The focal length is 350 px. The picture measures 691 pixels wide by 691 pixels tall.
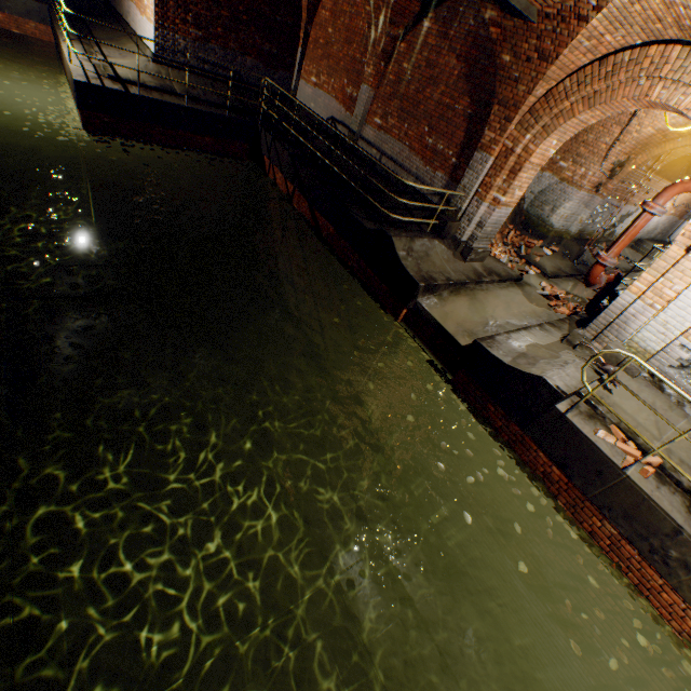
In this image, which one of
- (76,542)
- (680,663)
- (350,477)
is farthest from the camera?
(350,477)

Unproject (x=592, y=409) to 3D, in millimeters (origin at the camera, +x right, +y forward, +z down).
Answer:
(4145, 5805, 1079)

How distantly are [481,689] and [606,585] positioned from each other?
336 cm

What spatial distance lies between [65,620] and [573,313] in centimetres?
1257

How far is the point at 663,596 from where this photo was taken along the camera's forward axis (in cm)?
475

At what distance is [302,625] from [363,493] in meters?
2.86

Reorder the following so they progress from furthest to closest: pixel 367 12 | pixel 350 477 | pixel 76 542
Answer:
pixel 367 12
pixel 350 477
pixel 76 542

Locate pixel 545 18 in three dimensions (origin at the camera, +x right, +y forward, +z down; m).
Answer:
(3.33, 5.74, -5.43)

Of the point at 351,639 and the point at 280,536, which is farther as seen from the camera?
the point at 280,536

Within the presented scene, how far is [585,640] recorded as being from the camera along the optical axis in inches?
224

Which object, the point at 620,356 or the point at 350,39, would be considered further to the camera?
the point at 350,39

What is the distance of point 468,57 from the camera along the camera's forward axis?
8062mm

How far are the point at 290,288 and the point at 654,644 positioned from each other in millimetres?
11202

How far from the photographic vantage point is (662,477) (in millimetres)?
5117

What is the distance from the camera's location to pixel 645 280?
243 inches

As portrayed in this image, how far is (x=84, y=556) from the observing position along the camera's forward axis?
640 centimetres

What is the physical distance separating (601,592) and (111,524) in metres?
8.80

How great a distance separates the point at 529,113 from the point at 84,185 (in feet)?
49.8

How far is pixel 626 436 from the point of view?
5473 millimetres

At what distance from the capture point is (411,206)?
9555mm

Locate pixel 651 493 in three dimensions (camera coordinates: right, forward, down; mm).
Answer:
(4226, 4770, 2049)

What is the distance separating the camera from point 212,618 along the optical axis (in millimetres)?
6309

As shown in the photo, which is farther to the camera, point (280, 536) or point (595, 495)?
point (280, 536)
